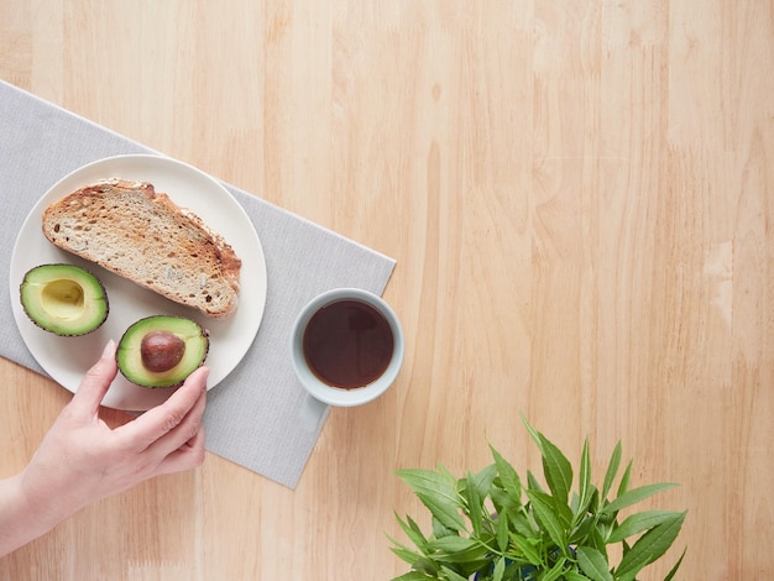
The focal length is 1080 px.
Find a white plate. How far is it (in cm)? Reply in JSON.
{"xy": [134, 294], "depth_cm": 89.2}
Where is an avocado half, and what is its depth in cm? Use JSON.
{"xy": [162, 350], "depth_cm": 83.6}
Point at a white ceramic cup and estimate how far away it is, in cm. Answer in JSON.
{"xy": [320, 385], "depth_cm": 85.7}
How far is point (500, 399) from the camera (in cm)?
90.7
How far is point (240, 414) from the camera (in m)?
0.901
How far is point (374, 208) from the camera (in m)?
0.906
